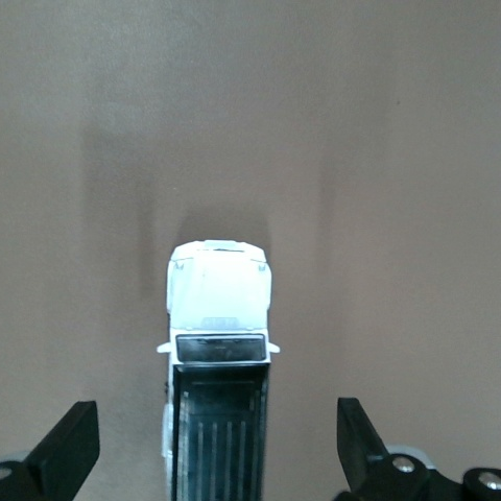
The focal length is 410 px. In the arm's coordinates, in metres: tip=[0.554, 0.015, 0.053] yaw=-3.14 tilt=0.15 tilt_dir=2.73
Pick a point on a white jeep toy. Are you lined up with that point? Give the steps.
White jeep toy: pixel (218, 356)
Going straight down, the gripper lands at: (218, 395)
Offset right in the picture ≈ 0.001 m
Offset up in the picture ≈ 0.016 m
Picture right, in the arm's axes = (cos(yaw), sin(yaw)) = (cos(-3.14), sin(-3.14)) = (-1.000, -0.002)
Picture up, in the arm's axes = (-sin(yaw), cos(yaw)) = (0.002, -1.000)
Move = offset right × picture right + offset up × picture up = 0.001 × (-1.000, -0.002) + 0.016 × (0.002, -1.000) = (-0.001, -0.016) m
Target = tip + move = (0.554, 0.015) + (-0.001, -0.016) = (0.553, -0.001) m
Length of the move = √((-0.001)² + (-0.016)²) = 0.016 m
Lined up (within 0.02 m)? 0.016 < 0.02, so yes
